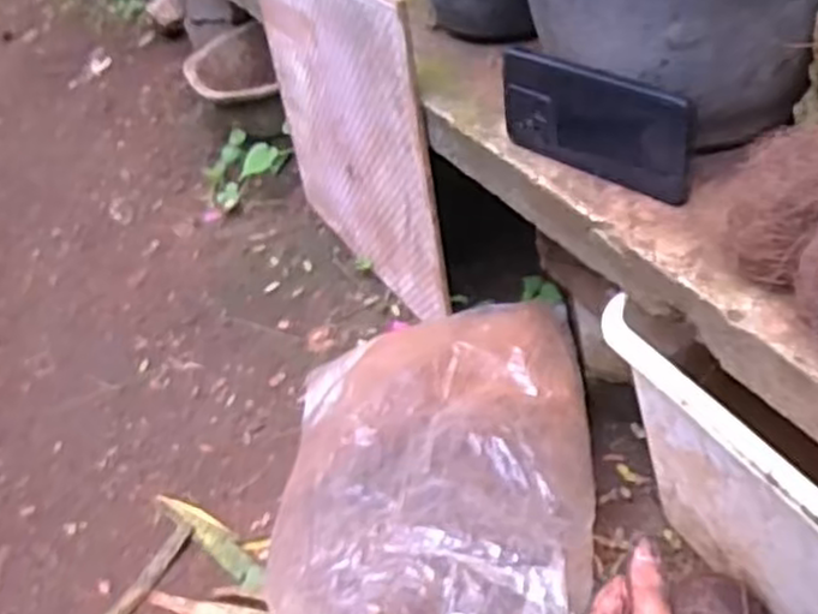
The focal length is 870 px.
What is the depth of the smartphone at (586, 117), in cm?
64.7
